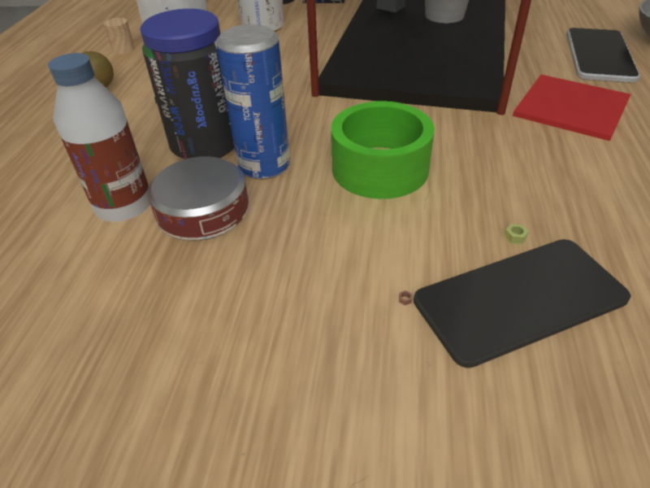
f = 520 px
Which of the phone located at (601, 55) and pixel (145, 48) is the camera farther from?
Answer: The phone located at (601, 55) is further.
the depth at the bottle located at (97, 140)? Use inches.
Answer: Close to 16.4 inches.
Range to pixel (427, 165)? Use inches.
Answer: Depth: 19.2 inches.
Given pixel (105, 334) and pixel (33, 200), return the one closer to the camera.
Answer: I'd say pixel (105, 334).
